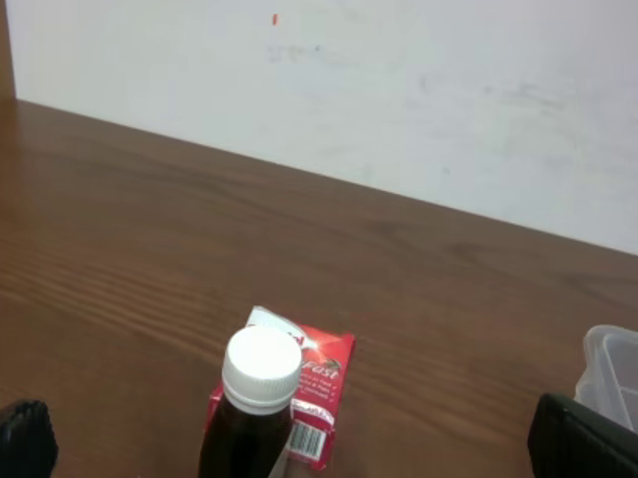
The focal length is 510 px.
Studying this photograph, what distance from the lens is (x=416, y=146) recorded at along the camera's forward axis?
59.8 cm

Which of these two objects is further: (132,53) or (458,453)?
(132,53)

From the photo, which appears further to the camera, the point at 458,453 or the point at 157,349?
the point at 157,349

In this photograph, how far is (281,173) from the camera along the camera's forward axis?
62.5cm

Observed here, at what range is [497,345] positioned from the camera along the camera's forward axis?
0.41 m

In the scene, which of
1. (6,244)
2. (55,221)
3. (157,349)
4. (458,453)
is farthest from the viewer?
(55,221)

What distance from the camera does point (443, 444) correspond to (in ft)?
1.03

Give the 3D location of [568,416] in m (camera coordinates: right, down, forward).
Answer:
(0.042, 0.030, 0.087)

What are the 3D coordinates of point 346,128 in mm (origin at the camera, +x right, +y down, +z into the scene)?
(32, -132, 606)

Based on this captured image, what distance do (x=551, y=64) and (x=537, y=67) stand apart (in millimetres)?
13

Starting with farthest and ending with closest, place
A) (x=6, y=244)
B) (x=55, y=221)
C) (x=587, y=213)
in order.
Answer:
(x=587, y=213) → (x=55, y=221) → (x=6, y=244)

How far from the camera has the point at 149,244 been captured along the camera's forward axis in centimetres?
43.9

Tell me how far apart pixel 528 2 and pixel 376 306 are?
0.34 meters

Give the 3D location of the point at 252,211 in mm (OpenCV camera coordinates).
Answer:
(-70, -28, 524)

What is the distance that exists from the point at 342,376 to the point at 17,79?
654 mm

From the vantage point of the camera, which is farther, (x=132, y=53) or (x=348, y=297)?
(x=132, y=53)

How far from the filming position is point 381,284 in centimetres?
45.3

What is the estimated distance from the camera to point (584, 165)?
0.57 metres

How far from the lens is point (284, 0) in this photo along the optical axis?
1.834 ft

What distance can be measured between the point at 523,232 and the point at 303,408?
1.386 feet

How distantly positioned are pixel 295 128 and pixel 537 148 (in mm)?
275

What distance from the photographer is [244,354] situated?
189 mm

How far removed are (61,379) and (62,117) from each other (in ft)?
1.57
